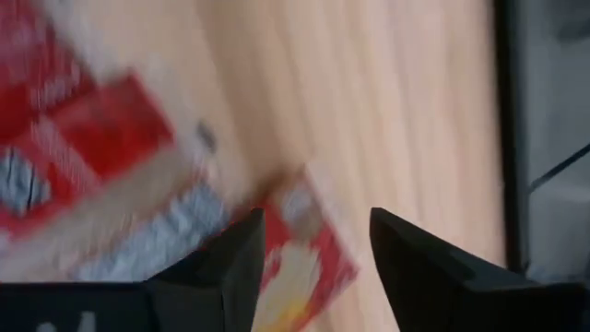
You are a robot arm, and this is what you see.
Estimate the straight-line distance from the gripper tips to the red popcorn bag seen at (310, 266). I'd put it at 114 mm.
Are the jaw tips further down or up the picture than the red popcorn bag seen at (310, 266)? The jaw tips are further up in the picture.
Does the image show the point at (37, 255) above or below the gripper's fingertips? In the image, the point at (37, 255) is below the gripper's fingertips.
